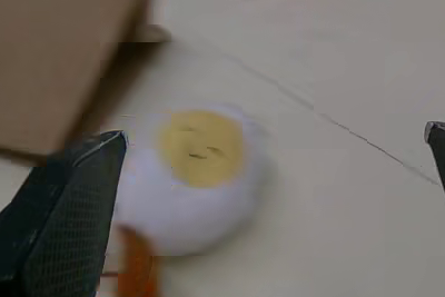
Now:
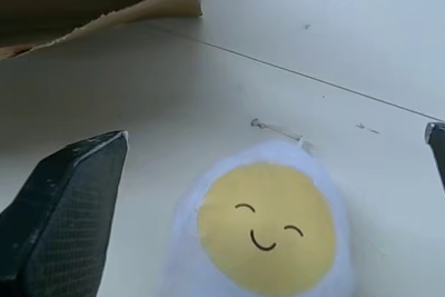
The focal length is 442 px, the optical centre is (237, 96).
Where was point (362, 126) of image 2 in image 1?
[305, 127]
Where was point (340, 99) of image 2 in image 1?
[297, 107]
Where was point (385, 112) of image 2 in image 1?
[327, 124]
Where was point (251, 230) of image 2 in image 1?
[189, 144]
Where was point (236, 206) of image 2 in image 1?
[183, 126]
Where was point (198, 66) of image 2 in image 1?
[199, 58]
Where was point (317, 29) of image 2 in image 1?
[300, 57]
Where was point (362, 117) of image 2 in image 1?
[308, 122]
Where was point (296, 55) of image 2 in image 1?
[276, 70]
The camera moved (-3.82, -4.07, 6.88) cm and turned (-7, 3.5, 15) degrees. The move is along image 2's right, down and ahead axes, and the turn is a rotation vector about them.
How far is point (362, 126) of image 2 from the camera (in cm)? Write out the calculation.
Same point in image 1: (305, 127)
Lens distortion: small
Without the rotation = (305, 127) rotated by (7, -3.5, -15) degrees = (277, 58)
Disparity in x = 277 − 362 = -85 px
Pixels from centre = 277 − 237 = 40 px
Depth = (focal length × move right − pixels from centre × move ahead) ÷ disparity = (442 × (-3.82) − 40 × 6.88) ÷ (-85) = (-1688.44 − 275.2) ÷ (-85) = -1963.64 ÷ (-85) = 23.1 cm
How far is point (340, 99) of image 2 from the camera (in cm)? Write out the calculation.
Same point in image 1: (297, 107)
Lens distortion: small
Without the rotation = (297, 107) rotated by (7, -3.5, -15) degrees = (264, 41)
Disparity in x = 264 − 340 = -76 px
Pixels from centre = 264 − 237 = 27 px
Depth = (focal length × move right − pixels from centre × move ahead) ÷ disparity = (442 × (-3.82) − 27 × 6.88) ÷ (-76) = (-1688.44 − 185.76) ÷ (-76) = -1874.2 ÷ (-76) = 24.7 cm
